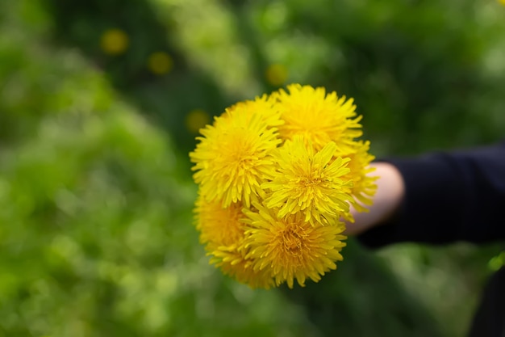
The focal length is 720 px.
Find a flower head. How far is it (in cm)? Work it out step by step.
Location: (236, 153)
Opposite edges: (210, 200), (264, 100)
Span in the image = sqrt((264 - 210)**2 + (200 - 100)**2) = 114 px
True span ~ 5.1 cm
Depth = focal length * true span / span in the image = 720 * 5.1 / 114 = 32.2 cm
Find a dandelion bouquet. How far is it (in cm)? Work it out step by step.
Location: (280, 184)
Opposite edges: (241, 281), (320, 89)
Span in the image = sqrt((320 - 241)**2 + (281 - 89)**2) = 208 px
True span ~ 9.3 cm
Depth = focal length * true span / span in the image = 720 * 9.3 / 208 = 32.2 cm
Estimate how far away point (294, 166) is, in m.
0.310
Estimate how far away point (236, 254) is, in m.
0.333
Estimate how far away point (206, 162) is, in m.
0.333
